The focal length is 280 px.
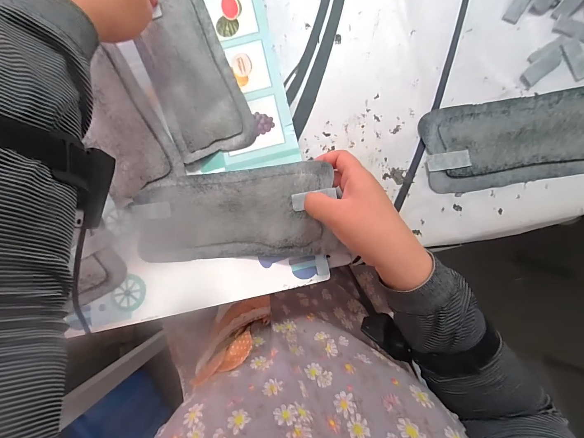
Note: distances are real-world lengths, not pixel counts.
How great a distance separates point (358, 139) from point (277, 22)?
176 millimetres

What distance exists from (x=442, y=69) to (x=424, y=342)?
31.1 cm

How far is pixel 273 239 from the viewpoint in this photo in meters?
0.305

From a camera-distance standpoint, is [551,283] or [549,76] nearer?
[549,76]

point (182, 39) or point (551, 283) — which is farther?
point (551, 283)

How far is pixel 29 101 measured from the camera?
173mm

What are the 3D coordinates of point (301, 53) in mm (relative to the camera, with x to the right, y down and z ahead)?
(12, -202, 348)

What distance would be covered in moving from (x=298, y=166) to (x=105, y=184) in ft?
0.599

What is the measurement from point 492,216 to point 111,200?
44.8 centimetres

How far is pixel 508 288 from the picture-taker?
1223 millimetres

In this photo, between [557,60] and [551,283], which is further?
[551,283]

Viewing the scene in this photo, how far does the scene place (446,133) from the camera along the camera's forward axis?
33.2 cm

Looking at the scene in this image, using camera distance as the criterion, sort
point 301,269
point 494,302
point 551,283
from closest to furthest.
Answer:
point 301,269, point 551,283, point 494,302

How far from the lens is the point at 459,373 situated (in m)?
0.268

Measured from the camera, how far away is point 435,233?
0.328 metres

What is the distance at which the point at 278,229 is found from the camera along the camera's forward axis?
302mm

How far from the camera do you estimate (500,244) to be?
1.255 m

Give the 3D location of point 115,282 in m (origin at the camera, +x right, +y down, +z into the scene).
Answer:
(-0.202, 0.073, 0.327)

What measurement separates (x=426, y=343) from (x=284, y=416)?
145 millimetres

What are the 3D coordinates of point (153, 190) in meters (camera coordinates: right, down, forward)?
(-0.159, -0.033, 0.327)

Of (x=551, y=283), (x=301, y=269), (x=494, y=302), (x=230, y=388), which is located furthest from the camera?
(x=494, y=302)

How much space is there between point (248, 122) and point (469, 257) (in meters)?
1.442

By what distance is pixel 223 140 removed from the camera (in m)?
0.336
